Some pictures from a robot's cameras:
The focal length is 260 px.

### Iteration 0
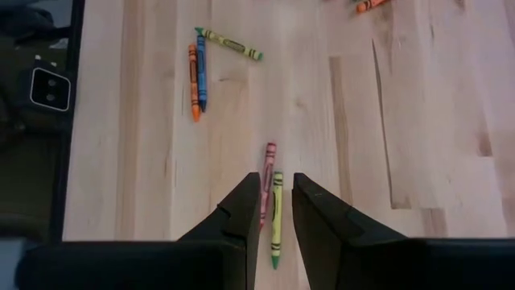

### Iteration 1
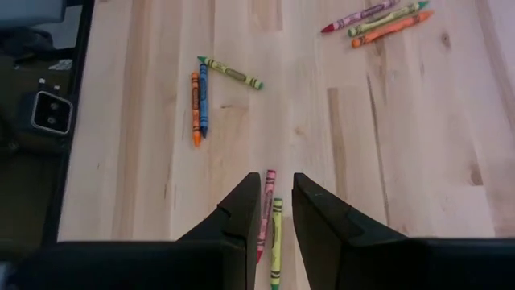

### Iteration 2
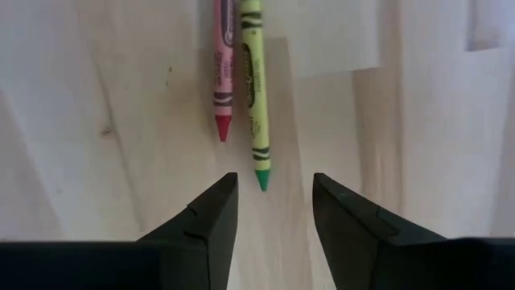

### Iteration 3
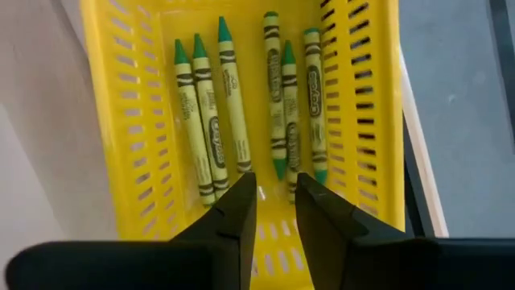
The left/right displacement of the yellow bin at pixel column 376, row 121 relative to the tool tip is 0.04 m to the right.
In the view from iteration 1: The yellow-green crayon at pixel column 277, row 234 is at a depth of 0.25 m.
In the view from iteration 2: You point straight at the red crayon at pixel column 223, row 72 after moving 0.03 m to the left and 0.04 m up.
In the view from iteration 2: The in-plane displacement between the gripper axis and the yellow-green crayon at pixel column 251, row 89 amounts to 0.01 m to the left and 0.04 m up.
